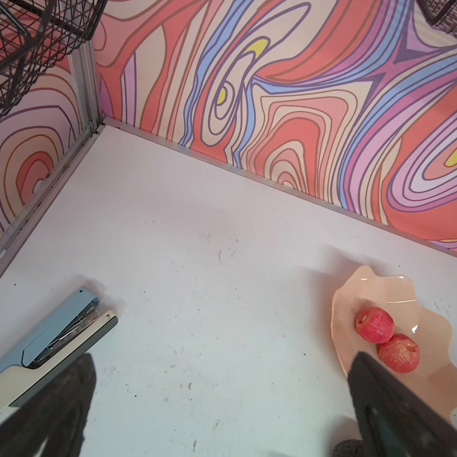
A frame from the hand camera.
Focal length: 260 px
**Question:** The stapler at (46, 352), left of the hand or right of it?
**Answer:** left

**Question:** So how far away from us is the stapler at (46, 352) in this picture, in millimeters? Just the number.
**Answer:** 314

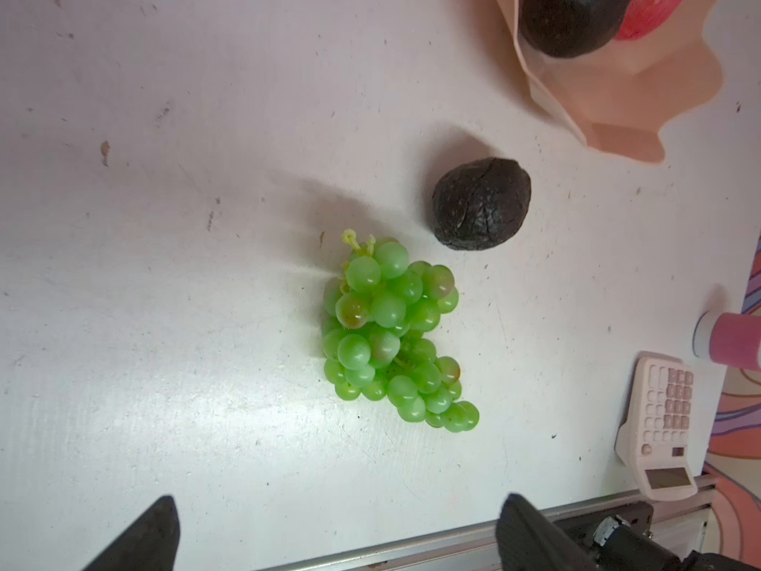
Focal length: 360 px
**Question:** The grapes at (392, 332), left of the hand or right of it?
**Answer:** right

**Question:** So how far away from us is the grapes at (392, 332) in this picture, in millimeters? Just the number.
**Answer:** 200

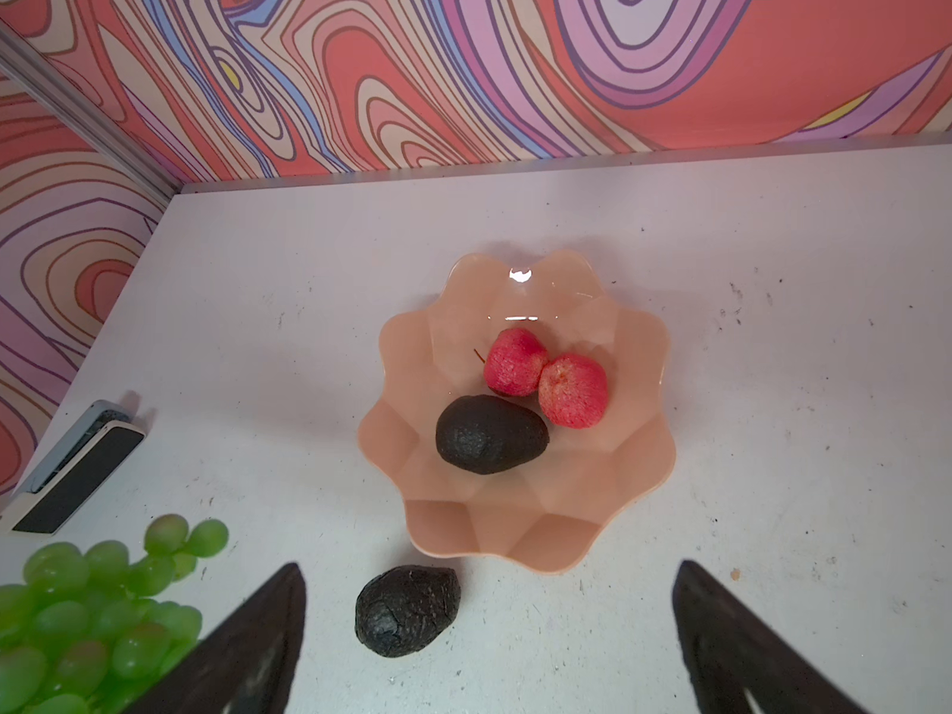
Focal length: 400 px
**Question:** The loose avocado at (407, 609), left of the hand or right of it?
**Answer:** left

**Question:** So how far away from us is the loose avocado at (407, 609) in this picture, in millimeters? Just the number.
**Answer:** 287

